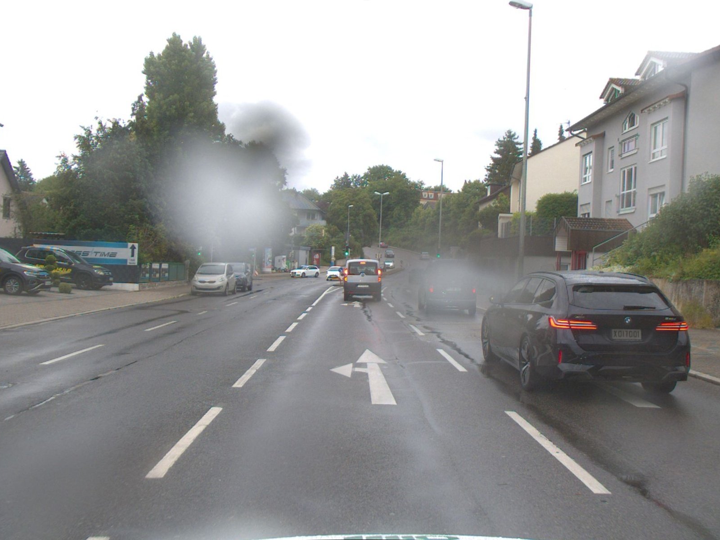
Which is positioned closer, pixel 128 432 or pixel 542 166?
pixel 128 432

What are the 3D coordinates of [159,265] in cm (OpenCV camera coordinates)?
(-1065, -21, 3855)

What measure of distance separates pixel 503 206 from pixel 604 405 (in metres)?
62.7

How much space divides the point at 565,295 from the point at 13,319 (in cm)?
1468

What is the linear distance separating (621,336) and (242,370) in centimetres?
538

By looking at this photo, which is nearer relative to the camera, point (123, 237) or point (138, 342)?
point (138, 342)

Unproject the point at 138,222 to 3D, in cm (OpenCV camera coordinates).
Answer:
(-1113, -229, 3663)

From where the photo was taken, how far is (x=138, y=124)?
43747mm

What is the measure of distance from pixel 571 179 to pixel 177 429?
50.3 meters

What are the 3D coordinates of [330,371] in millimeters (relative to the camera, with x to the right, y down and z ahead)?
(-442, 1435, 10862)

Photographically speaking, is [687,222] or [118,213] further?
[118,213]

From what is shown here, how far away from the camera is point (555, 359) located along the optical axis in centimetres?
824

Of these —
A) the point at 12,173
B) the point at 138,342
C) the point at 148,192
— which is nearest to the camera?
the point at 138,342

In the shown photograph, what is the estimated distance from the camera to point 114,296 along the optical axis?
29529 millimetres

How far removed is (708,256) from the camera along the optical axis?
19.3 meters

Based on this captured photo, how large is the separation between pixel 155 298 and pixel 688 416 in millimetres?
25867

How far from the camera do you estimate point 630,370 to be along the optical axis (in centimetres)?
816

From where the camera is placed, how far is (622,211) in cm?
3768

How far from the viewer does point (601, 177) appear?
40.8 m

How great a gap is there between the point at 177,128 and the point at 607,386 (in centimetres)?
4393

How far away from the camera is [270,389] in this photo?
363 inches

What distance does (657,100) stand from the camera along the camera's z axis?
3386 cm

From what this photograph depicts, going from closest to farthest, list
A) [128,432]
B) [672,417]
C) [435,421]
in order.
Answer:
[128,432] → [435,421] → [672,417]
